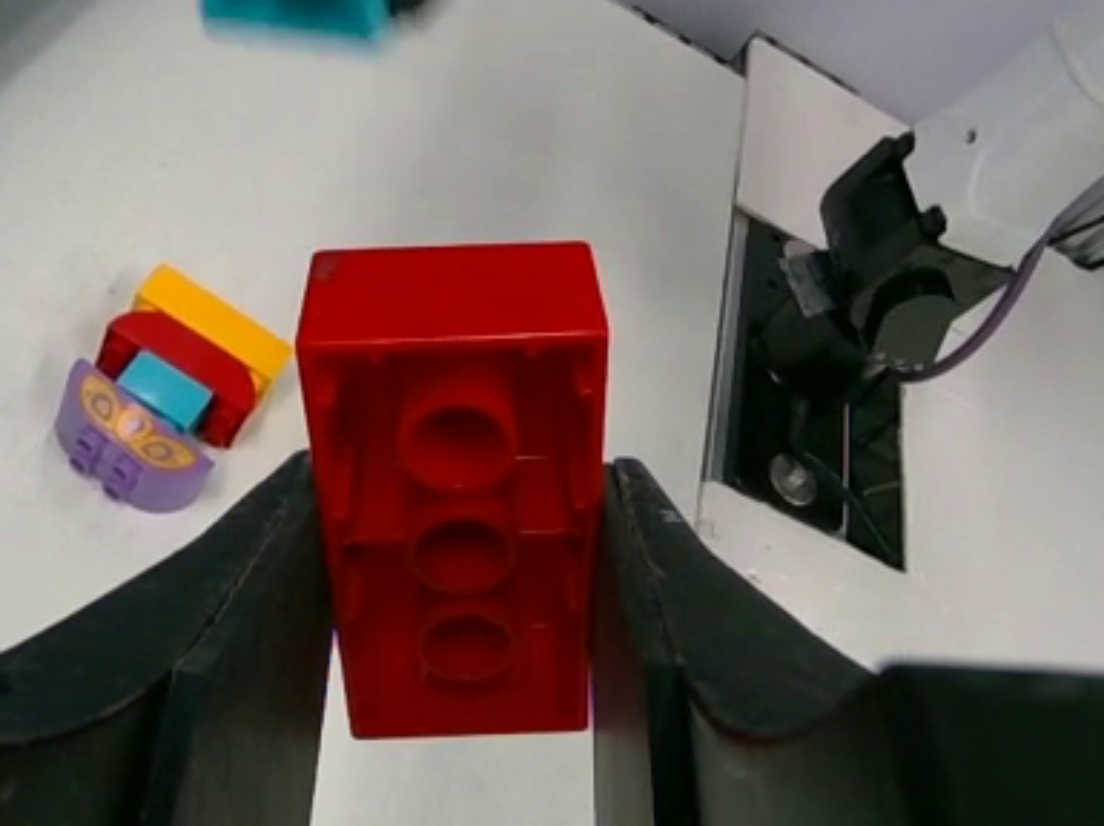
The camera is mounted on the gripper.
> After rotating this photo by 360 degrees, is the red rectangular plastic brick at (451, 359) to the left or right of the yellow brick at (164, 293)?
right
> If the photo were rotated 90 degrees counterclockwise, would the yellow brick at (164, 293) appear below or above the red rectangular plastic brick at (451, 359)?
below
